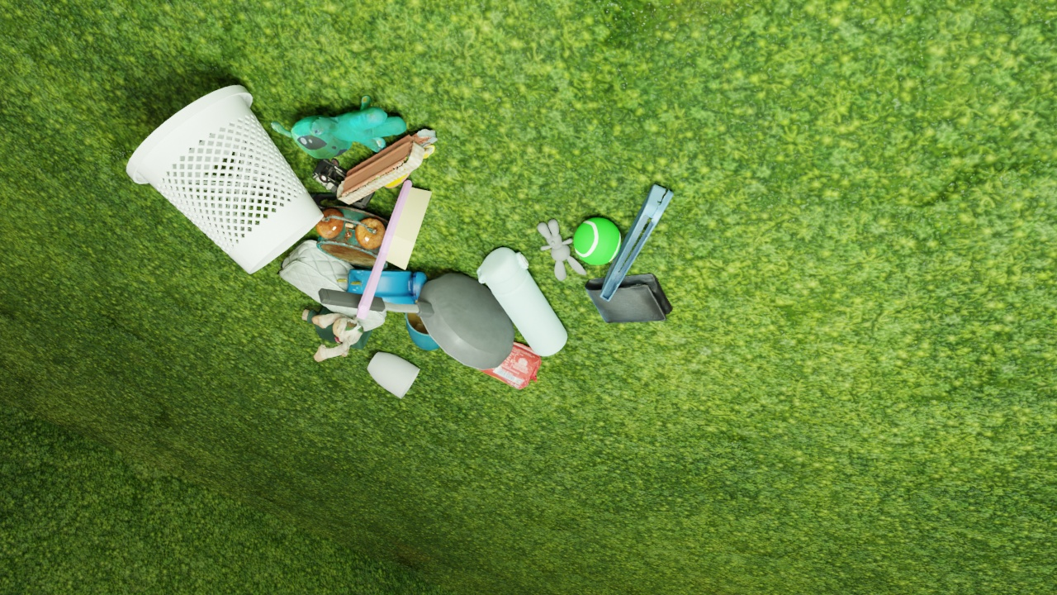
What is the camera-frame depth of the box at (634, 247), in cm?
103.2
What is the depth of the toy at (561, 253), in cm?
111.4
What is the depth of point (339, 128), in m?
0.992
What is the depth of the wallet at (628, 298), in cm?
115.8
